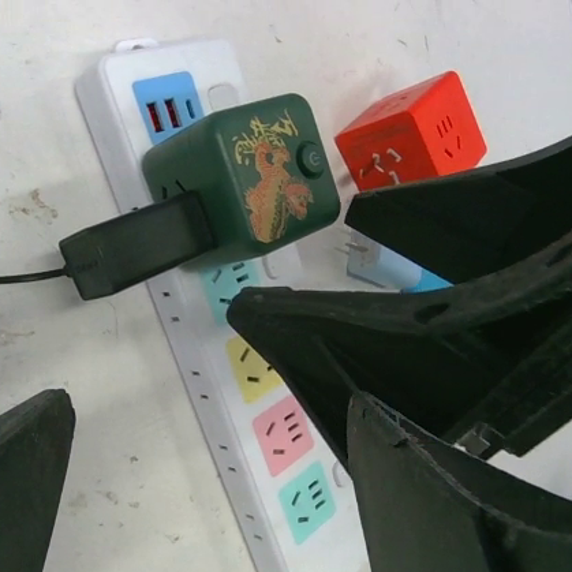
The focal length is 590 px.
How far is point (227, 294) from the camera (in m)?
0.289
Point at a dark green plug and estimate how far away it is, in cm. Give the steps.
Pixel: (245, 157)
Endpoints: (216, 112), (268, 251)
Span in pixels = sqrt((268 - 216)**2 + (251 - 112)**2) = 148 px
Actual span ~ 5.5 cm
Distance from the camera = focal length * actual span / span in pixels = 590 * 5.5 / 148 = 21.9 cm
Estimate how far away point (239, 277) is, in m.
0.293
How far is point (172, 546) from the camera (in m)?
0.303
